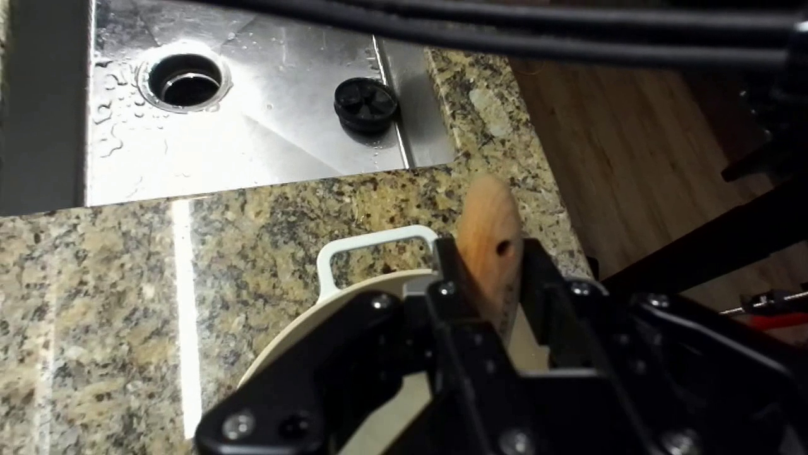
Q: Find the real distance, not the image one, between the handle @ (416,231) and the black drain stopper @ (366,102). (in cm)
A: 36.3 cm
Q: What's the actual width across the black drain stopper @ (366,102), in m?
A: 0.085 m
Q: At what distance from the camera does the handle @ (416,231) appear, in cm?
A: 30.7 cm
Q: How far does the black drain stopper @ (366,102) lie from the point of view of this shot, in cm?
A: 62.1 cm
